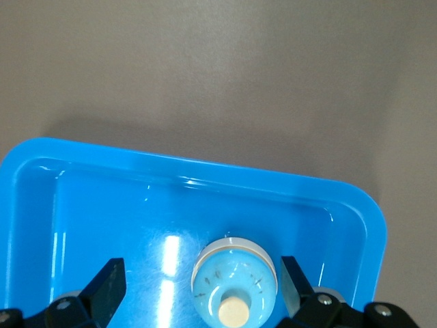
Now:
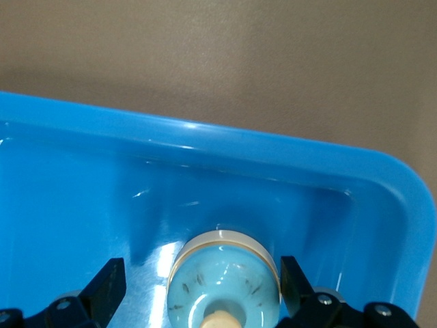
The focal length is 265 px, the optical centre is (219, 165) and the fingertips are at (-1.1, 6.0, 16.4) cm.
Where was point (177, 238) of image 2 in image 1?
[197, 243]
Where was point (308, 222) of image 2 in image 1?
[297, 230]
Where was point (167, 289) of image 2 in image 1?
[192, 282]
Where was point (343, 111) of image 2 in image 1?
[322, 147]
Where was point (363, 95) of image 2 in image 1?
[337, 134]
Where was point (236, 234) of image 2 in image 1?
[242, 240]
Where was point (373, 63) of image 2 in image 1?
[344, 111]
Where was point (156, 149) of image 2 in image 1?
[178, 180]
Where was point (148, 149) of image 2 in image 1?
[172, 179]
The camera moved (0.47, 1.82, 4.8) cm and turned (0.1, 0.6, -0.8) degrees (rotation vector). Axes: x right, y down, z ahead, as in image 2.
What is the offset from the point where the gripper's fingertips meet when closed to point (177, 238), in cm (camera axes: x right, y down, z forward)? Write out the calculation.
In image 1: (197, 243)
Lens distortion: small
Without the rotation = (197, 243) rotated by (-0.1, -0.6, 0.8) degrees = (193, 243)
Shift in x = 193 - 177 = 16 px
Pixels from centre = 193 - 219 = -26 px
Depth = (focal length · move right - pixels from centre · move ahead) / shift = (265 · 0.47 - (-26) · 4.8) / 16 = (124.55 - (-124.8)) / 16 = 249.35 / 16 = 15.6 cm
Right of the camera = (x - centre x) · depth / focal length = (177 - 219) · 15.6 / 265 = -2.5 cm
Down from the camera = (y - centre y) · depth / focal length = (238 - 165) · 15.6 / 265 = 4.3 cm
Offset = (right, down, depth) - fingertips = (-2.5, 4.3, 15.6) - (-1.1, 6.0, 16.4) = (-1.4, -1.7, -0.8) cm
Between the fingers? maybe
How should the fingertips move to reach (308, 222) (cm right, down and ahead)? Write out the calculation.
In image 1: (297, 230)
Lens distortion: small
Without the rotation = (297, 230) rotated by (-0.1, -0.6, 0.8) degrees = (293, 231)
Shift in x = 293 - 308 = -15 px
Pixels from centre = 293 - 219 = 74 px
Depth = (focal length · move right - pixels from centre · move ahead) / shift = (265 · 0.47 - 74 · 4.8) / (-15) = (124.55 - 355.2) / (-15) = -230.65 / (-15) = 15.4 cm
Right of the camera = (x - centre x) · depth / focal length = (308 - 219) · 15.4 / 265 = 5.2 cm
Down from the camera = (y - centre y) · depth / focal length = (222 - 165) · 15.4 / 265 = 3.3 cm
Offset = (right, down, depth) - fingertips = (5.2, 3.3, 15.4) - (-1.1, 6.0, 16.4) = (6.3, -2.7, -1.0) cm
Between the fingers? no
